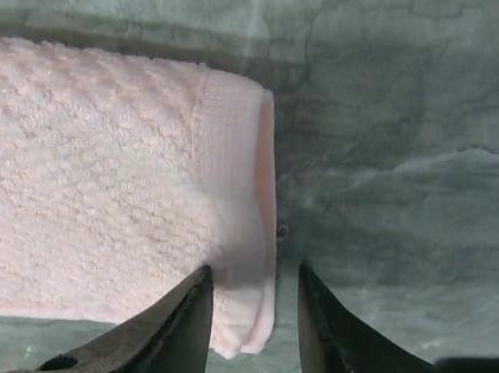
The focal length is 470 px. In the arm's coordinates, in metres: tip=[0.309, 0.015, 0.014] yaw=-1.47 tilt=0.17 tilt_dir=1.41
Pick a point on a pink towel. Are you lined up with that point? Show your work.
Pink towel: pixel (62, 181)
Spot straight below the gripper: (253, 279)
Error right in the image ≈ -0.050 m
Error up in the image ≈ 0.038 m
Image right, in the arm's axes = (cos(yaw), sin(yaw)) = (cos(-1.47), sin(-1.47)) = (0.101, -0.995)
Image up, in the arm's axes = (-sin(yaw), cos(yaw)) = (0.995, 0.101)
Move = error right * image right + error up * image up = -0.050 * (0.101, -0.995) + 0.038 * (0.995, 0.101) = (0.033, 0.054) m
New position = tip + move = (0.309, 0.015) + (0.033, 0.054) = (0.342, 0.069) m
Length of the move = sqrt(0.033^2 + 0.054^2) = 0.063 m
Lined up (within 0.02 m)? 0.063 >= 0.02, so no
